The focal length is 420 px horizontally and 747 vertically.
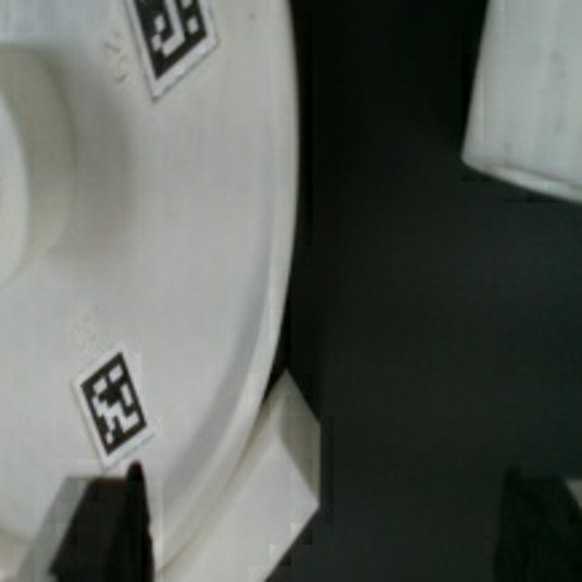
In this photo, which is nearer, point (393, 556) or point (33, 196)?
point (33, 196)

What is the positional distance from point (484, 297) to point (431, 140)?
0.131ft

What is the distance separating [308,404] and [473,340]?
6.5 centimetres

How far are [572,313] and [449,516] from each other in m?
0.07

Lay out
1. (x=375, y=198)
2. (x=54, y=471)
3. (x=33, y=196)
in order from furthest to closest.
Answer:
(x=54, y=471), (x=375, y=198), (x=33, y=196)

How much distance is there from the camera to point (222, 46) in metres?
0.14

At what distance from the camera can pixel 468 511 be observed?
0.575 ft

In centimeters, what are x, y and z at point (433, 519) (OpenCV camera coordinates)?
(6.0, 5.4, 17.7)

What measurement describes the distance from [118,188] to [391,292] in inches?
4.05

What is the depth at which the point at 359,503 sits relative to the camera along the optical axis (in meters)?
0.18

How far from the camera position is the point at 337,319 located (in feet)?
0.53

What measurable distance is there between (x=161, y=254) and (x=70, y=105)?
0.04m

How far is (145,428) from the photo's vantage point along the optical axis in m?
0.17

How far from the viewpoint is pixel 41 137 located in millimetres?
137

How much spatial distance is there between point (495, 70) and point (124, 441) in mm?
155

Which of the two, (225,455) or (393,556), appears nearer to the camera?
(225,455)

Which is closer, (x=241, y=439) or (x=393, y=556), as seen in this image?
(x=241, y=439)

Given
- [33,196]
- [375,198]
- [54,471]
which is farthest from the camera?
[54,471]

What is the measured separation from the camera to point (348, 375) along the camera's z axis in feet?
0.55

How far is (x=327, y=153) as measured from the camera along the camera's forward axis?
15.1 cm

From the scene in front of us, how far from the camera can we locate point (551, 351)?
160mm

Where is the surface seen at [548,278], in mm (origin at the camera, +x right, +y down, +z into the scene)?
(95, -2, 155)

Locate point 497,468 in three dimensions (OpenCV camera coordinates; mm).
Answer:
(84, 40, 171)
